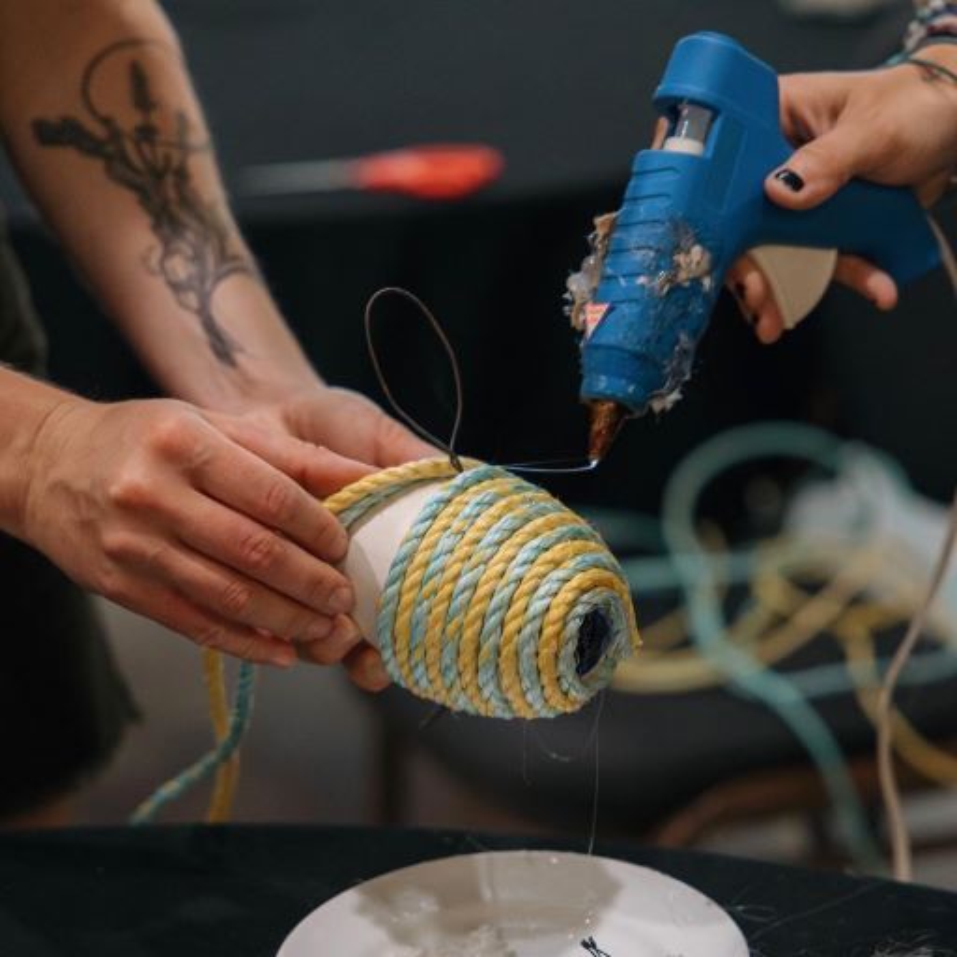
Q: What is the Euclidean distance between the glue gun nozzle at pixel x=604, y=427 and the blue hot glue gun at pixel x=711, y=232 in millimetres? Format: JSON
A: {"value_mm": 80}
